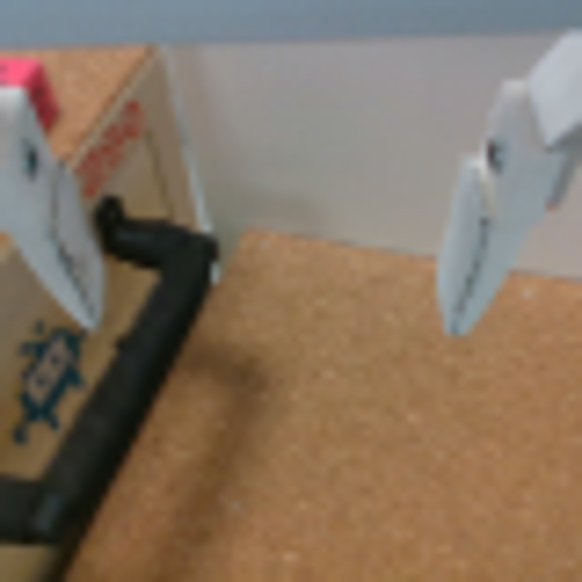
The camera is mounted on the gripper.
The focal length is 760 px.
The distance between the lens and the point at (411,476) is 54.6 centimetres.
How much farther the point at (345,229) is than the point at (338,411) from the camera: 10.6 centimetres.
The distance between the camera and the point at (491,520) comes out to 52.2 centimetres.
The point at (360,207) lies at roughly 66.8 centimetres from the camera.
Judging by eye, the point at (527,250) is 65.0 centimetres from the camera.
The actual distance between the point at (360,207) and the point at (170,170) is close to 17.4 centimetres.
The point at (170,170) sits 58.6 centimetres from the camera.
